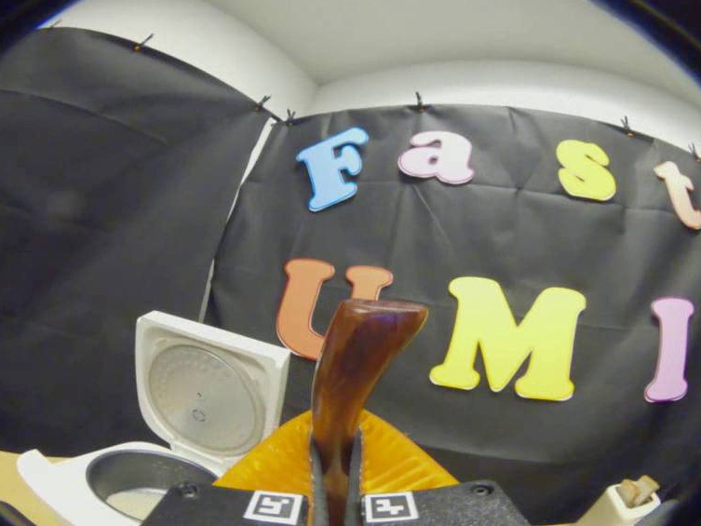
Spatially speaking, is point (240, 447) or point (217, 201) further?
point (217, 201)

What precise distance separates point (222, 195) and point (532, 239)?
1.07 meters

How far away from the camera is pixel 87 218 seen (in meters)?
0.61

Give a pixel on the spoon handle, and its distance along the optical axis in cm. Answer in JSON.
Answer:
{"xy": [354, 361], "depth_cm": 9.1}

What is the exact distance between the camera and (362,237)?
0.94 meters

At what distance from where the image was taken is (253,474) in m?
0.07

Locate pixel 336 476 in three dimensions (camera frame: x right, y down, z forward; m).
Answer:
(-0.004, 0.090, 0.085)

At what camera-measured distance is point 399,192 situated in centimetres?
95.3

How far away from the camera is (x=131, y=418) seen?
2.168 feet

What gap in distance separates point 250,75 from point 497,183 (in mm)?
1645

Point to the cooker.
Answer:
(93, 497)

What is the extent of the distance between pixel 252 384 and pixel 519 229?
0.79m

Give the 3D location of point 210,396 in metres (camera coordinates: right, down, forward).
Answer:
(-0.193, 0.205, 0.341)

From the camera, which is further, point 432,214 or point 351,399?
point 432,214

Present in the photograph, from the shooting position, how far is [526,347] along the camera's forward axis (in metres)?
0.62

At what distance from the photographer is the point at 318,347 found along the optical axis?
82.2cm

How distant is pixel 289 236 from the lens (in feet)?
3.38

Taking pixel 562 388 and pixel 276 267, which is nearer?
pixel 562 388

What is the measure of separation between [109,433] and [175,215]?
888 millimetres
